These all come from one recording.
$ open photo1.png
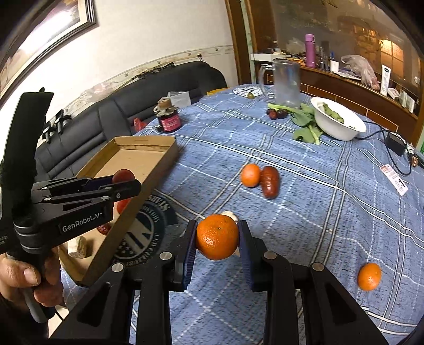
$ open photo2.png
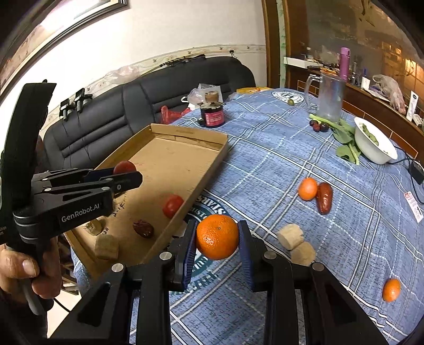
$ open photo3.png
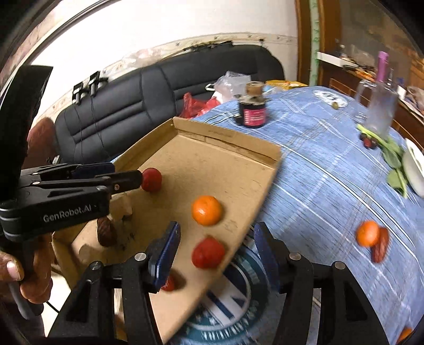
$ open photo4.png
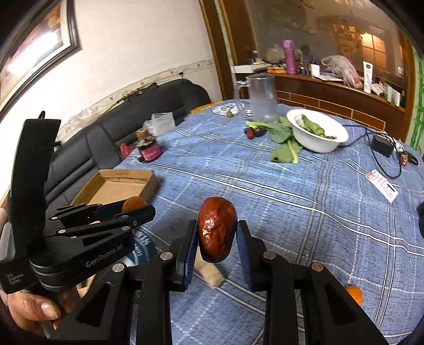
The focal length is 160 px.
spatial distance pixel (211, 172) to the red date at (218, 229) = 21.5 cm.
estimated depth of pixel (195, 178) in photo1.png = 27.0 cm.
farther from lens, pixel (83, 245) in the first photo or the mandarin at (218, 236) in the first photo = Pixel (83, 245) in the first photo.
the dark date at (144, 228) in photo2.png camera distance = 19.0 cm.
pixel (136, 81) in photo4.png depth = 108.3 cm.
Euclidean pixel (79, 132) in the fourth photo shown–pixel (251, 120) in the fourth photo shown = 122.6 cm.
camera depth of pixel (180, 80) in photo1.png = 106.3 cm.
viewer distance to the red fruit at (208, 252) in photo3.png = 13.8 cm.
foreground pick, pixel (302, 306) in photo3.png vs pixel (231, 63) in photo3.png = Pixel (302, 306) in photo3.png.
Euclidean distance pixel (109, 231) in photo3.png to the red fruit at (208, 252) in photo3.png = 12.1 cm.
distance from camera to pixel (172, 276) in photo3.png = 14.4 cm.
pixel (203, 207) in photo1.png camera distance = 22.6 cm.
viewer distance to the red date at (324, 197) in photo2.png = 19.2 cm.
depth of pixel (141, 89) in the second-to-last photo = 82.6 cm.
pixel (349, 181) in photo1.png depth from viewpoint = 20.9 cm.
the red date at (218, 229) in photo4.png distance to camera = 10.3 cm.
